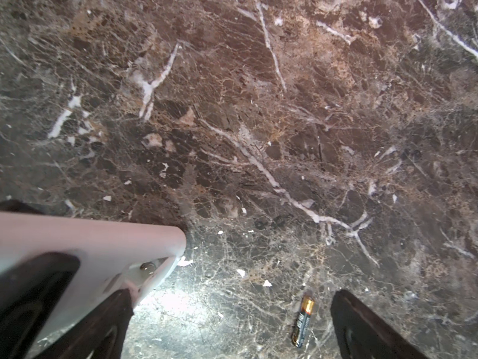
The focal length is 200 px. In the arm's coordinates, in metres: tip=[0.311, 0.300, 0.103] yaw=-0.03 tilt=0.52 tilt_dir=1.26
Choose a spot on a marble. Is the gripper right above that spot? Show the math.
Marble: at (318, 124)
Spot straight below the gripper: (212, 248)
Gap right in the picture ≈ 0.106 m
Gap up in the picture ≈ 0.111 m
Picture right, in the arm's axes = (cos(yaw), sin(yaw)) = (cos(-0.03), sin(-0.03)) = (1.000, -0.030)
Picture up, in the arm's axes = (-sin(yaw), cos(yaw)) = (0.030, 1.000)
Move = gap right * picture right + gap up * picture up = 0.106 * (1.000, -0.030) + 0.111 * (0.030, 1.000) = (0.109, 0.108) m
Target = tip + move = (0.311, 0.300) + (0.109, 0.108) = (0.420, 0.408) m
Distance to move = sqrt(0.109^2 + 0.108^2) = 0.153 m
Lined up (within 0.02 m)? 0.153 >= 0.02, so no
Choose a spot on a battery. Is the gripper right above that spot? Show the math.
Battery: at (303, 321)
Spot straight below the gripper: (212, 248)
Gap right in the picture ≈ 0.086 m
Gap up in the picture ≈ -0.067 m
Picture right, in the arm's axes = (cos(yaw), sin(yaw)) = (cos(-0.03), sin(-0.03)) = (1.000, -0.030)
Picture up, in the arm's axes = (-sin(yaw), cos(yaw)) = (0.030, 1.000)
Move = gap right * picture right + gap up * picture up = 0.086 * (1.000, -0.030) + (-0.067) * (0.030, 1.000) = (0.084, -0.070) m
Target = tip + move = (0.311, 0.300) + (0.084, -0.070) = (0.395, 0.230) m
Distance to move = sqrt(0.084^2 + (-0.070)^2) = 0.109 m
Lined up (within 0.02 m)? 0.109 >= 0.02, so no
